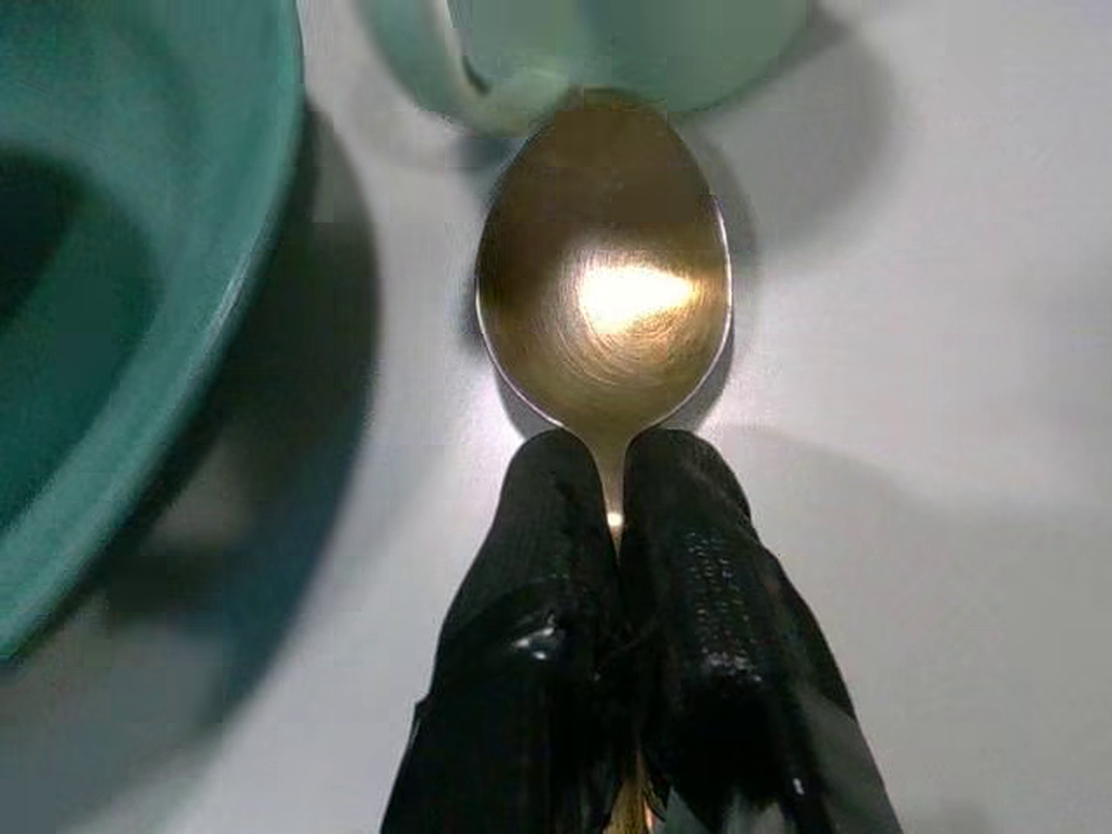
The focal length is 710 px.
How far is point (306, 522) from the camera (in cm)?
11.2
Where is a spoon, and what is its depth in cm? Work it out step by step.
Location: (603, 256)
Edge pixels: (480, 243), (711, 368)
Apparent span = √((711 - 480)² + (368 - 243)²) = 263 px
Real span ≈ 4.2 cm
Distance from the camera = focal length × real span / apparent span = 710 × 4.2 / 263 = 11.3 cm
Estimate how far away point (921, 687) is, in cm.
9.4
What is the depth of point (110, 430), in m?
0.086
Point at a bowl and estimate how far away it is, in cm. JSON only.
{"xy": [152, 112], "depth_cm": 13.2}
